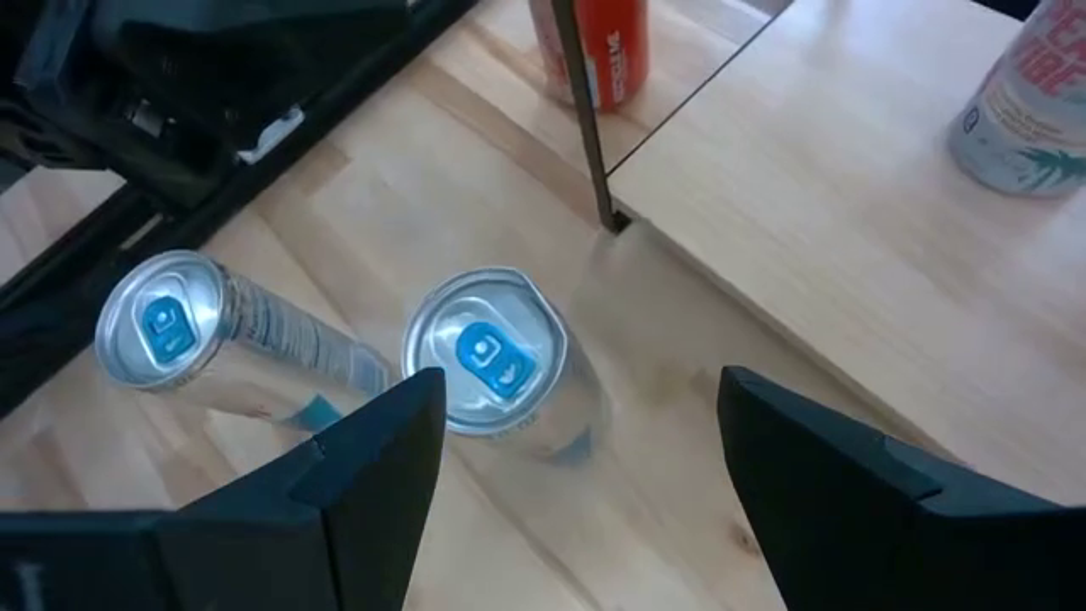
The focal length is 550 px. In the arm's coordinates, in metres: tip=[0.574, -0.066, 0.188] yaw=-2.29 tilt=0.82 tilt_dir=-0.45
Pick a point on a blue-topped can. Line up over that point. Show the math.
Blue-topped can: at (484, 367)
Going straight down, the gripper lands at: (660, 487)
Offset right in the picture: about -0.040 m
Offset up in the picture: about 0.022 m
Picture right, in the arm's axes = (cos(yaw), sin(yaw)) = (cos(-2.29), sin(-2.29)) = (-0.659, -0.752)
Picture up, in the arm's axes = (-sin(yaw), cos(yaw)) = (0.752, -0.659)
Move = offset right * picture right + offset up * picture up = -0.040 * (-0.659, -0.752) + 0.022 * (0.752, -0.659) = (0.043, 0.016) m
Target = tip + move = (0.574, -0.066) + (0.043, 0.016) = (0.617, -0.050) m
Length of the move = sqrt(0.043^2 + 0.016^2) = 0.046 m
Lined up to begin with (within 0.02 m)? 0.046 >= 0.02, so no
